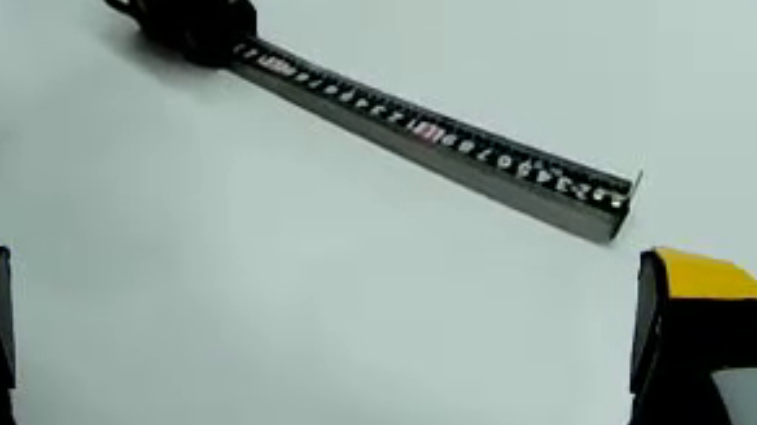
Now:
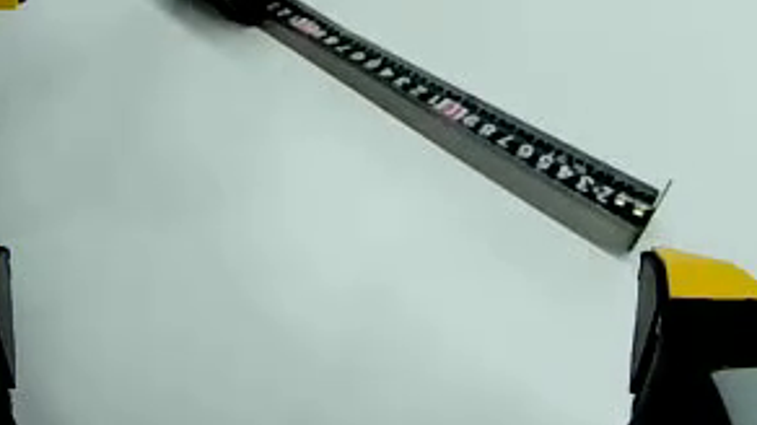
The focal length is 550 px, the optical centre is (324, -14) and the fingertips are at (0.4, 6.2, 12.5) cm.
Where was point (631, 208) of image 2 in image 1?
[609, 201]
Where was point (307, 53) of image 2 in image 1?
[279, 90]
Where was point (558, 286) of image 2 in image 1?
[545, 284]
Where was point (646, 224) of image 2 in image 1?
[625, 214]
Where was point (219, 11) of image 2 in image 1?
[183, 56]
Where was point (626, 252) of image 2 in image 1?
[609, 242]
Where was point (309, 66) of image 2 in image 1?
[282, 102]
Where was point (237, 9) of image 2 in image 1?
[203, 53]
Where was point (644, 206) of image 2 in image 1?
[620, 197]
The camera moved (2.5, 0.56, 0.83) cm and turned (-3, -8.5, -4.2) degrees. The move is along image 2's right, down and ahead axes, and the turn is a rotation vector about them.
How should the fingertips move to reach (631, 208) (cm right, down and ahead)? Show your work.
Match in image 1: (609, 201)
Lens distortion: too large to triangulate
Depth ≈ 17.6 cm
Right of the camera ≈ 11.9 cm
Down from the camera ≈ 8.6 cm
From the fingertips = (right, down, depth) − fingertips = (11.9, 8.6, 17.6) − (0.4, 6.2, 12.5) = (11.5, 2.4, 5.1) cm
Between the fingers? no
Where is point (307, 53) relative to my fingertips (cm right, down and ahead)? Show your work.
Match in image 1: (279, 90)
Lens distortion: small
Corrected for the turn = (279, 90) rotated by (3, 8.5, 4.2) degrees = (354, 60)
Shift in x = 354 − 307 = 47 px
Pixels from centre = 354 − 324 = 30 px
Depth = (focal length × move right − pixels from centre × move ahead) / shift = (550 × 2.5 − 30 × 0.83) / 47 = (1375 − 24.9) / 47 = 1350.1 / 47 = 28.7 cm
Right of the camera = (x − centre x) × depth / focal length = (307 − 324) × 28.7 / 550 = -0.9 cm
Down from the camera = (y − centre y) × depth / focal length = (53 − (-14)) × 28.7 / 550 = 3.5 cm
From the fingertips = (right, down, depth) − fingertips = (-0.9, 3.5, 28.7) − (0.4, 6.2, 12.5) = (-1.3, -2.7, 16.2) cm
Between the fingers? no
